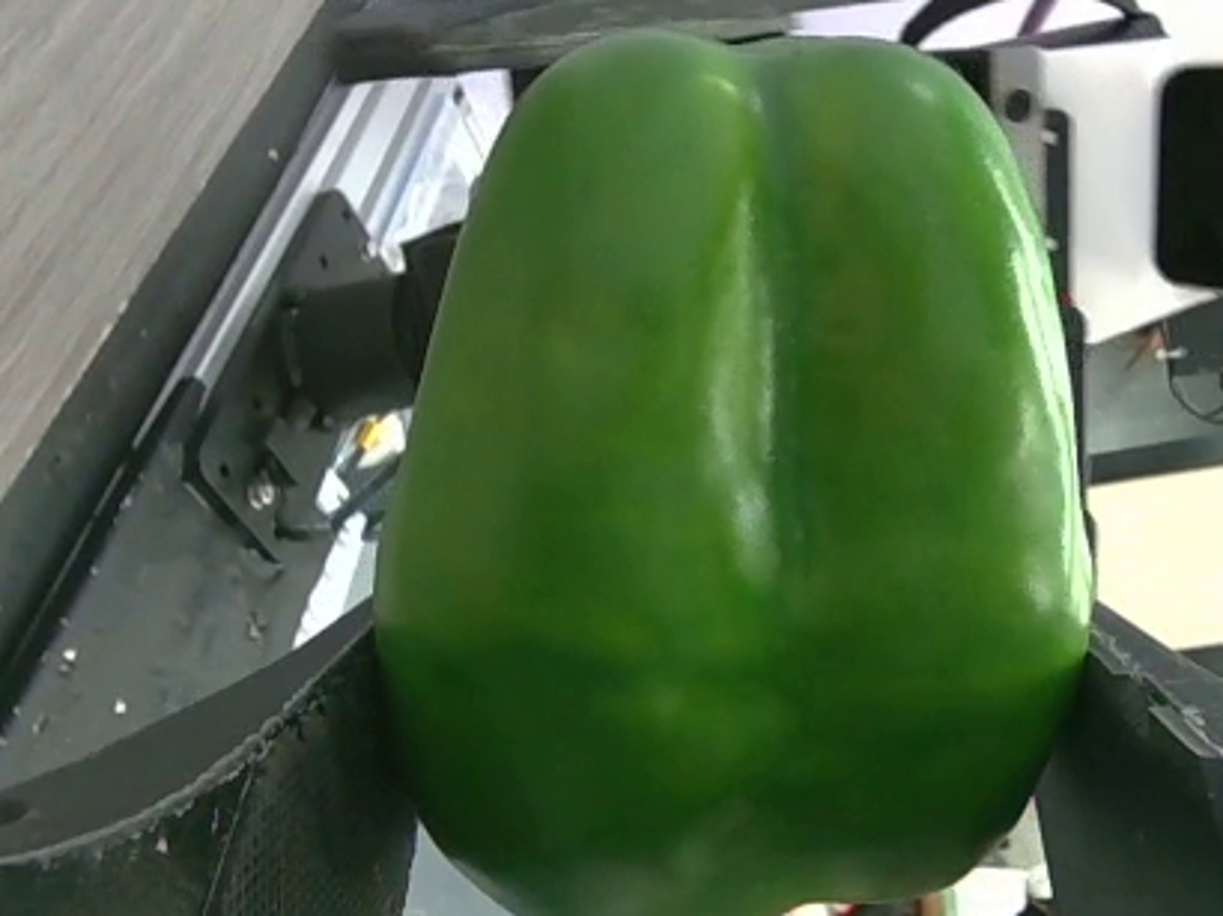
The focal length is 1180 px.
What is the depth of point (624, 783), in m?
0.099
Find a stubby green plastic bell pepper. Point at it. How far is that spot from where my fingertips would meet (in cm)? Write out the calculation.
Where the fingertips would meet: at (743, 577), depth ≈ 14.9 cm
Stubby green plastic bell pepper: at (738, 568), depth ≈ 9.8 cm
Forward = object depth − fingertip depth = 9.8 − 14.9 = -5.1 cm
Right of the fingertips ≈ 0.1 cm
Down from the fingertips ≈ -0.7 cm
Total distance = √(forward² + right² + down²) = √((-5.1)² + 0.1² + (-0.7)²) = 5.1 cm
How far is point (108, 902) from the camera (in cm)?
6.0
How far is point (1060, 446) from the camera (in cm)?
10.5
